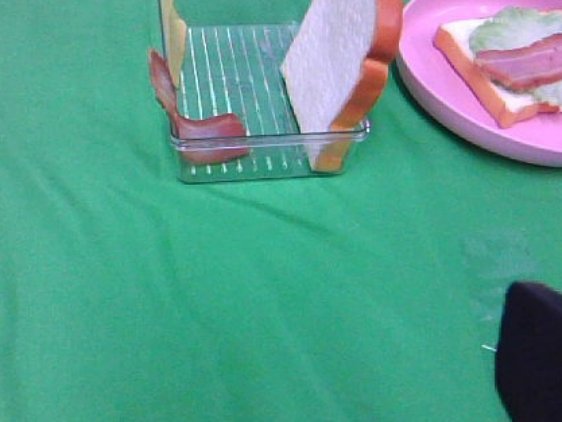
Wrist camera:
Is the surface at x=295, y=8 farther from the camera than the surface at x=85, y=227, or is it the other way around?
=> The surface at x=295, y=8.
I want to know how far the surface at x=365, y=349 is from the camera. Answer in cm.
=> The camera is 40.4 cm from the surface at x=365, y=349.
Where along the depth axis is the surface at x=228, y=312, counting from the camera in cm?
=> 40.5 cm.
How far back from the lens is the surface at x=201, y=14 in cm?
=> That's 55.8 cm.
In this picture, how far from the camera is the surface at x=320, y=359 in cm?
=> The surface at x=320, y=359 sits about 39.6 cm away.
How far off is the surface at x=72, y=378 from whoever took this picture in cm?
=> About 36.9 cm.
